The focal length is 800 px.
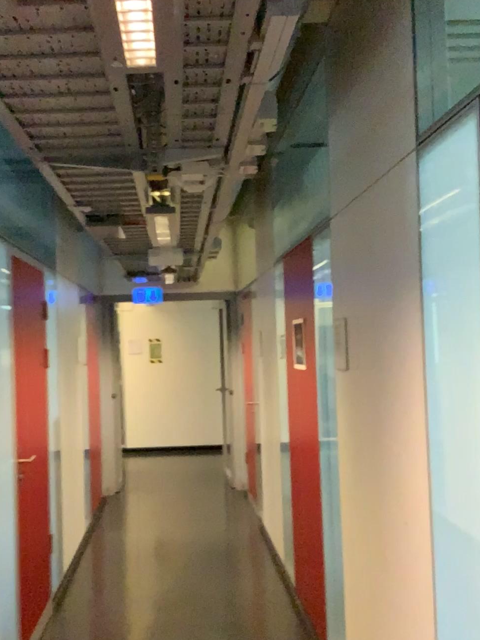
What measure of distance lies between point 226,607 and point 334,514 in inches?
60.2

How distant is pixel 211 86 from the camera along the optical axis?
2.23 m

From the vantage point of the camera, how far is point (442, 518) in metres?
2.10

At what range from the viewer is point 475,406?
1823mm

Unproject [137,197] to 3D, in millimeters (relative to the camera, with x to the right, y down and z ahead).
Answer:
(-486, -576, 3764)

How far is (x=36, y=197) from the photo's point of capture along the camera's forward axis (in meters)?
3.95

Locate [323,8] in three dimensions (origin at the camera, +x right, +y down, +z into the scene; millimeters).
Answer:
(348, -1307, 3389)

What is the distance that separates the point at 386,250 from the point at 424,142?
45 centimetres

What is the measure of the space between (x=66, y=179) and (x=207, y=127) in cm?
100

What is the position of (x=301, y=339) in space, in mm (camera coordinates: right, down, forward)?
(326, 105, 4317)

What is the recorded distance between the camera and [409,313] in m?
2.36

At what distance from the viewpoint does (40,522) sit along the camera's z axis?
4.57 m

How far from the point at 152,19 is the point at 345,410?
2.07 meters

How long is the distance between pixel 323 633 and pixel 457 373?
243 cm

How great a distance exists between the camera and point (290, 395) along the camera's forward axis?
467 centimetres

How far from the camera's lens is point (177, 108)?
244 centimetres

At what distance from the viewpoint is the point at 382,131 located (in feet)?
8.38
